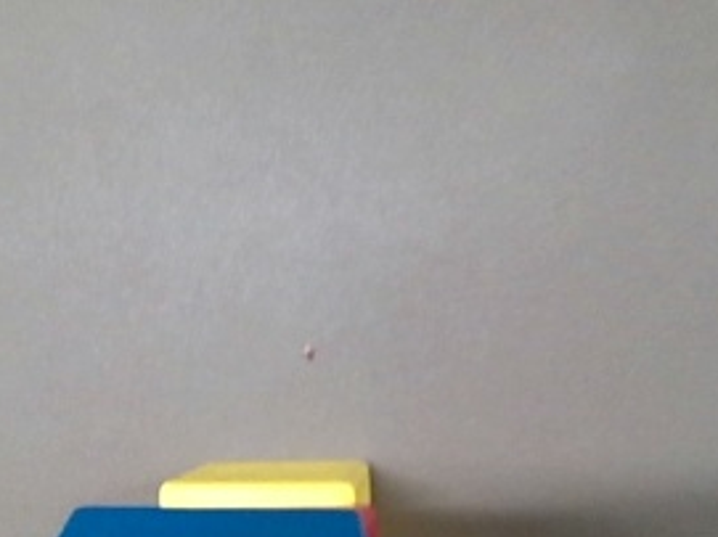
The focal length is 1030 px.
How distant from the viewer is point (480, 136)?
0.299 metres

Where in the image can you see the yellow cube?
(260, 488)

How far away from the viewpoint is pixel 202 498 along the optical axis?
0.250m

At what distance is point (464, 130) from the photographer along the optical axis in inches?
11.81

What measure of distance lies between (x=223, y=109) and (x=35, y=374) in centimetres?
9.9

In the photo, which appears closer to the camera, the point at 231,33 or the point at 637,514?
the point at 637,514

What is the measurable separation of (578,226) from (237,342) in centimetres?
10.3

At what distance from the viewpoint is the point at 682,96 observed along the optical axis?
295 millimetres

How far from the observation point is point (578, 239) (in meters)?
0.295

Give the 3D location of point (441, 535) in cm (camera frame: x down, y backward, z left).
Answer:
(7.7, -29.2, -2.4)

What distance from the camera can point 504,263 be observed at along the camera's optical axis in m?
0.296

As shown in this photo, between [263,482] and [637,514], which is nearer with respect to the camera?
[263,482]

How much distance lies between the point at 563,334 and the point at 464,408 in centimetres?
3.4

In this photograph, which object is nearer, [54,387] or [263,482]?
[263,482]

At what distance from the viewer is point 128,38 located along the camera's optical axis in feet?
1.022

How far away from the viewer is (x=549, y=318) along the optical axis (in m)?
0.294

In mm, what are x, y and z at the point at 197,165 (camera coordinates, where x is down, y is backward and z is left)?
(-30, -307, 48)
